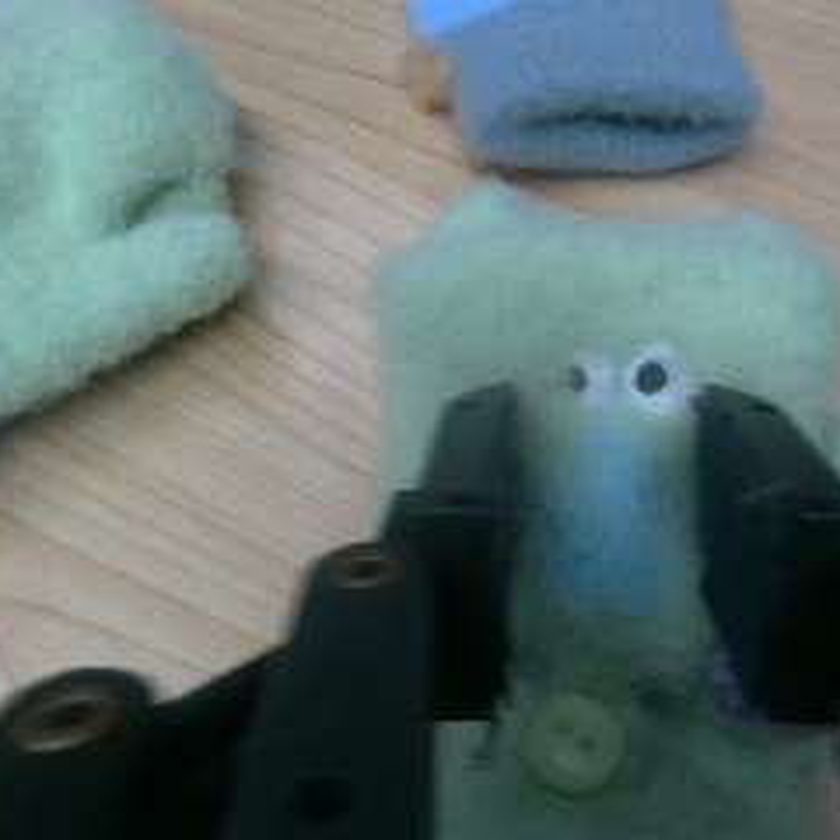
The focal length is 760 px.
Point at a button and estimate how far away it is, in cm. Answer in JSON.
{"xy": [572, 729], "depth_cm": 8.0}
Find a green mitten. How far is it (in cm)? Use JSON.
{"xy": [15, 229], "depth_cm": 12.3}
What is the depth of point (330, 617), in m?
0.062
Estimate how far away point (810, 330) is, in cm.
9.1
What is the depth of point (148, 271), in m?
0.121
